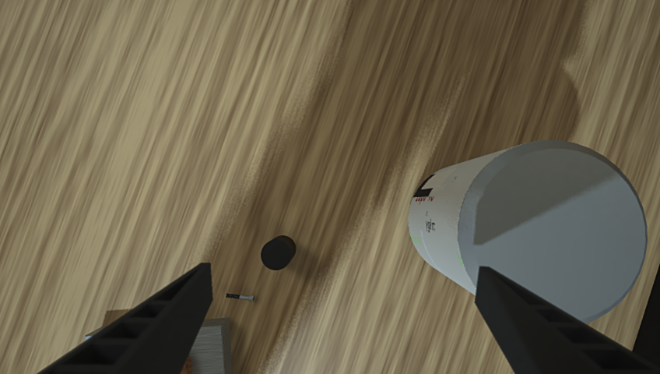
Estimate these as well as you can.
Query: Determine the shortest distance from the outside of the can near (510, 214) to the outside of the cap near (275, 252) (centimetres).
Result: approx. 7.6 centimetres
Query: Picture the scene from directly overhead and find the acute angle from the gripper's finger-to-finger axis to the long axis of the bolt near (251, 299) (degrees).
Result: approx. 6°
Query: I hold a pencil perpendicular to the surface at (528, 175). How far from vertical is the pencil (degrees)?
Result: approx. 0°
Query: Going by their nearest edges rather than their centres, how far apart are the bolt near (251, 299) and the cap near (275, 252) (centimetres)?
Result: approx. 2.7 centimetres
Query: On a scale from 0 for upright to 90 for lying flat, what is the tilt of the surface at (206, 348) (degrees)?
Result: approx. 90°
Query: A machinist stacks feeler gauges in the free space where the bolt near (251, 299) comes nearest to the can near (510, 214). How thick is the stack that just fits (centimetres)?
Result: approx. 11.1 centimetres
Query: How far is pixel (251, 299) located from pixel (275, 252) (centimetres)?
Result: approx. 4.6 centimetres
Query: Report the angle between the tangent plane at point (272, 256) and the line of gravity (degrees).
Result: approx. 90°
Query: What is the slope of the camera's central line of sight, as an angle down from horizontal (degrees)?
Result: approx. 88°
